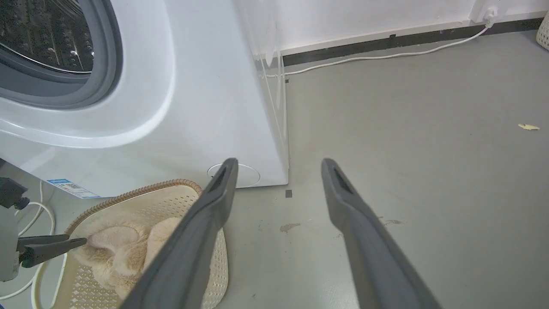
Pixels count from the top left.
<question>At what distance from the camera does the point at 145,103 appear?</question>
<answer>32.0 centimeters</answer>
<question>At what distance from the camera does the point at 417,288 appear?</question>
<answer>5.3 centimeters</answer>
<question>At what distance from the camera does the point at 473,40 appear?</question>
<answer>68.8 centimeters</answer>
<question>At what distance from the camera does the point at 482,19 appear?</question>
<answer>63.6 centimeters</answer>
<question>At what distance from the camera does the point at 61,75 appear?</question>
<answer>36.8 centimeters</answer>
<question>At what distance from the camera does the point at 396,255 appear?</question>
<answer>6.1 centimeters</answer>
